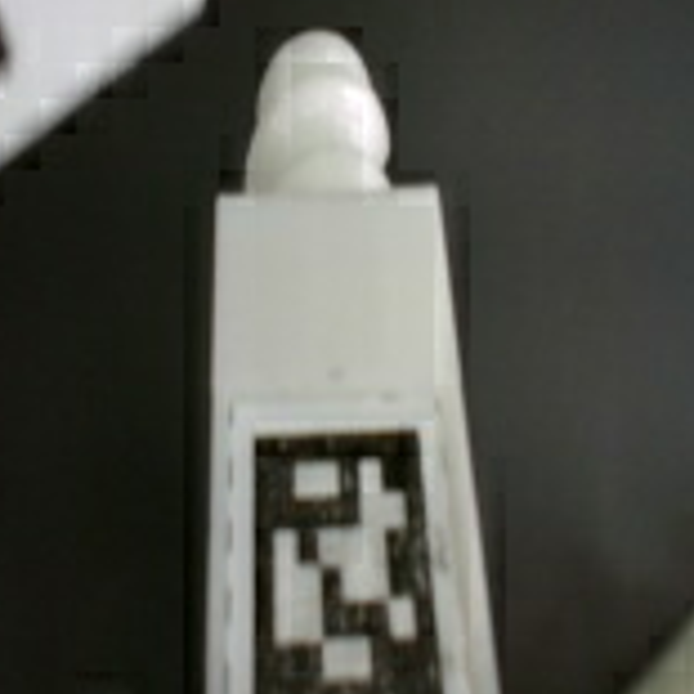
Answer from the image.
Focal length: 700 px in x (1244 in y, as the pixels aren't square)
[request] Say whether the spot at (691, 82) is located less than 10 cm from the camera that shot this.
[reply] no
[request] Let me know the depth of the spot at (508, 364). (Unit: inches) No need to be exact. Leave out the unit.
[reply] 7
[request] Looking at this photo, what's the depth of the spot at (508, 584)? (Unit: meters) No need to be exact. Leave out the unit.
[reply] 0.18
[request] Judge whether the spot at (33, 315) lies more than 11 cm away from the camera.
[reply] yes
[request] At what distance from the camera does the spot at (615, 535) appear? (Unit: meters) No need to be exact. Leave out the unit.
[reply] 0.18
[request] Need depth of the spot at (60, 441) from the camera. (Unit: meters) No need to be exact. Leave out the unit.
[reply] 0.17
